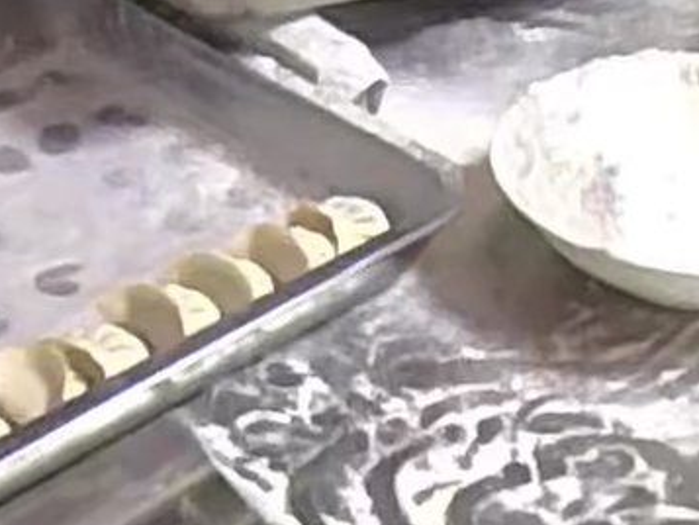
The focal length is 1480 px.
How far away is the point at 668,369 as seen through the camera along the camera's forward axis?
59.7cm

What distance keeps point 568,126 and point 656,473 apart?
169 millimetres

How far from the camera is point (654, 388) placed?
1.930ft

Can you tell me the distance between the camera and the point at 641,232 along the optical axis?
58.1 centimetres

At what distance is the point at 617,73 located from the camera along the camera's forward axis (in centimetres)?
68.9

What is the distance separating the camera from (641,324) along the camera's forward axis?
62.0cm

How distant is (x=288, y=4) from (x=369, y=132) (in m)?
0.09

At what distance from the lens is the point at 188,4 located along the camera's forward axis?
737 millimetres

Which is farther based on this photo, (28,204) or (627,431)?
(28,204)

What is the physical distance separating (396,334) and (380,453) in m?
0.07

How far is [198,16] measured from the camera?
0.75 metres

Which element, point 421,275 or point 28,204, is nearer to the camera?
point 421,275

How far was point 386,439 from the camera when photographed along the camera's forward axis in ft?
1.89

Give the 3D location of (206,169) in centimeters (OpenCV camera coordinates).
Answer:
(-7.2, -4.7, 73.8)

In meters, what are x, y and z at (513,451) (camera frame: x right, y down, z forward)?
(0.062, 0.071, 0.566)

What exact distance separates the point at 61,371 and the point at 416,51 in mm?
340

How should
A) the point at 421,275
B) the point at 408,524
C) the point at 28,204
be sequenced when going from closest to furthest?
1. the point at 408,524
2. the point at 421,275
3. the point at 28,204

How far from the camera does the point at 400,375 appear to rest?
23.76 inches

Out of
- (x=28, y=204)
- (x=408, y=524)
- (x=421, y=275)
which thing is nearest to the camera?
(x=408, y=524)

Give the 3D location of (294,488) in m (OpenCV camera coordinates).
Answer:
(-0.021, 0.084, 0.558)

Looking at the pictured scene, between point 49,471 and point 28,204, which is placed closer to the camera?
point 49,471

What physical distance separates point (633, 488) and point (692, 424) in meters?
0.04

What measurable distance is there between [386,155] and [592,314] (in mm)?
122
